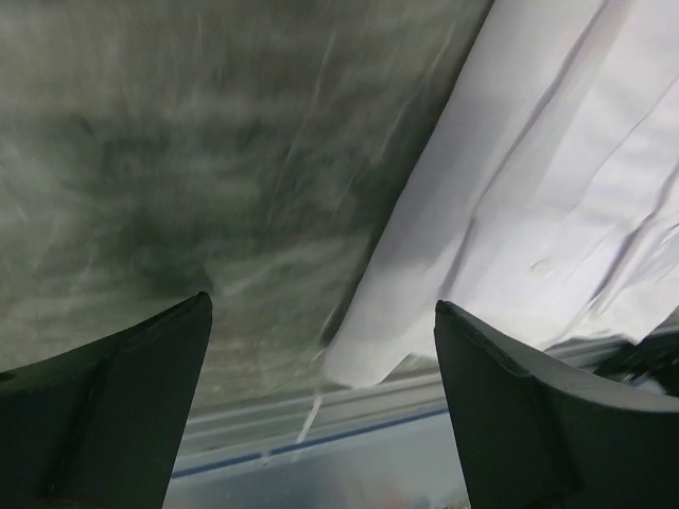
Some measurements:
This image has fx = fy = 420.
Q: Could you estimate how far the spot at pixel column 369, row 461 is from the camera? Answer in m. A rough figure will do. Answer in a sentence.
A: The distance from the camera to the spot at pixel column 369, row 461 is 0.37 metres.
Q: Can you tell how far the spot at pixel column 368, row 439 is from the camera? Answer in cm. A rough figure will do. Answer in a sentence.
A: The range from the camera to the spot at pixel column 368, row 439 is 33 centimetres.
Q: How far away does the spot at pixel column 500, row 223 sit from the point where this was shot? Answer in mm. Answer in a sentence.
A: The range from the camera to the spot at pixel column 500, row 223 is 184 millimetres.
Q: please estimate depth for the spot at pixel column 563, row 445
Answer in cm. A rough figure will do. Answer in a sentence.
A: The camera is separated from the spot at pixel column 563, row 445 by 6 centimetres.
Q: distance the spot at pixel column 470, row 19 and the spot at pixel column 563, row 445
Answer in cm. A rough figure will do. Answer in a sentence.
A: The distance separating the spot at pixel column 470, row 19 and the spot at pixel column 563, row 445 is roughly 11 centimetres.
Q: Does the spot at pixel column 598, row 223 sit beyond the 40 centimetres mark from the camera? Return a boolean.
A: False
